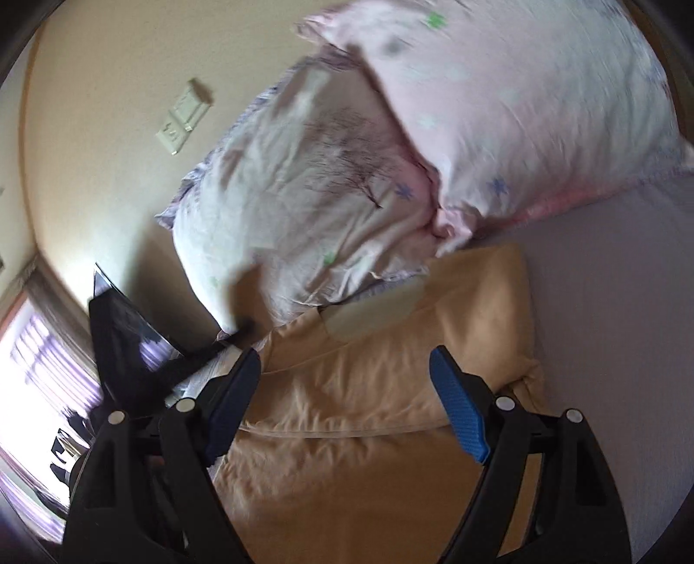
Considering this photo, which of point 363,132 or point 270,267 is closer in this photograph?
point 363,132

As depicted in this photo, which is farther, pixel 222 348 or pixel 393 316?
pixel 393 316

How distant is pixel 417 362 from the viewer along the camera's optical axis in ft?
0.785

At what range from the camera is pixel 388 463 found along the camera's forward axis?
0.583ft

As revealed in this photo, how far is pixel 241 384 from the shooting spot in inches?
3.56

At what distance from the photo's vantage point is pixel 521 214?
27.3 cm

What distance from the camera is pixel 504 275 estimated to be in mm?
223

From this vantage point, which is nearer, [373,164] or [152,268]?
[373,164]

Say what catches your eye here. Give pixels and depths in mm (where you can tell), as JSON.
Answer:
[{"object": "lilac bed sheet", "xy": [617, 348]}, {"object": "dark TV screen", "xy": [126, 329]}, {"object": "bright window", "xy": [40, 391]}, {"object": "wall socket", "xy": [184, 117], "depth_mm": 412}, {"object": "tan long-sleeved shirt", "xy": [391, 391], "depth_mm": 233}]

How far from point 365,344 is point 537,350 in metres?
0.190

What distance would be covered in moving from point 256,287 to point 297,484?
29.9 centimetres

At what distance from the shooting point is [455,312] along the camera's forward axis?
0.251m

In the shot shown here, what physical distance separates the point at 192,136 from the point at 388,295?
0.528 metres

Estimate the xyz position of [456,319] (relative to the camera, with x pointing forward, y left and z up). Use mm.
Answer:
(245, -109, -33)

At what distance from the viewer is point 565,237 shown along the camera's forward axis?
21.8 cm

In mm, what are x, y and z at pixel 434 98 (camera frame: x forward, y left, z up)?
(223, -95, 200)

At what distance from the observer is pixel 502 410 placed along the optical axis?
0.066m

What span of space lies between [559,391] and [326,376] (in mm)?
247
